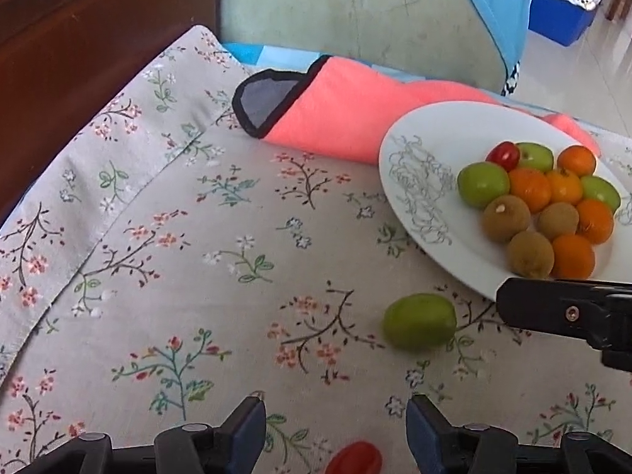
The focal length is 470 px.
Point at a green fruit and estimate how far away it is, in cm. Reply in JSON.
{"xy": [419, 320], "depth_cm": 21.6}
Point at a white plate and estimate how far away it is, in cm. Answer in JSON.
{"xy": [423, 153], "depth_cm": 30.7}
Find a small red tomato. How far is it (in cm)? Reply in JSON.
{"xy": [353, 471], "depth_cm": 18.1}
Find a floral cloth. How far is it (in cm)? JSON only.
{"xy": [181, 266], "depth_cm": 24.8}
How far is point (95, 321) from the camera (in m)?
0.22
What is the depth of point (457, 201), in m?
0.29
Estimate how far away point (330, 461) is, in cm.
18.9
